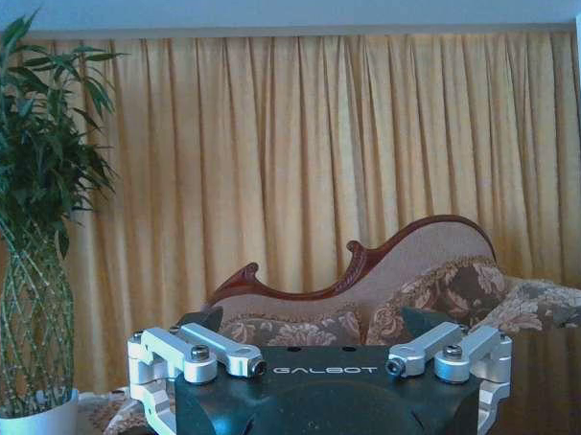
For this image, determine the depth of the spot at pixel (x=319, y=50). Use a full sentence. The camera is separated from the spot at pixel (x=319, y=50) by 2604 mm.
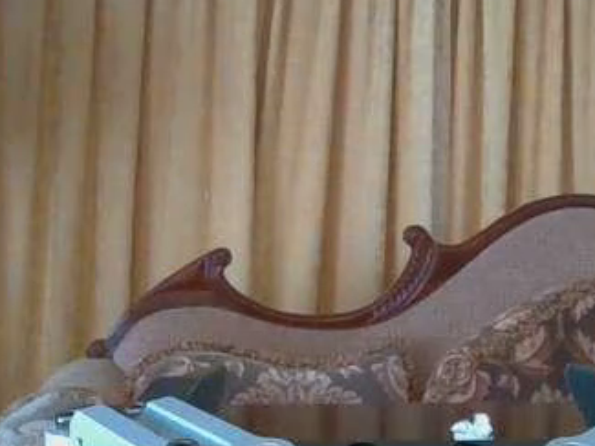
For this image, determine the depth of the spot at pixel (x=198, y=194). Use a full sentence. The camera is separated from the spot at pixel (x=198, y=194) by 2576 mm.
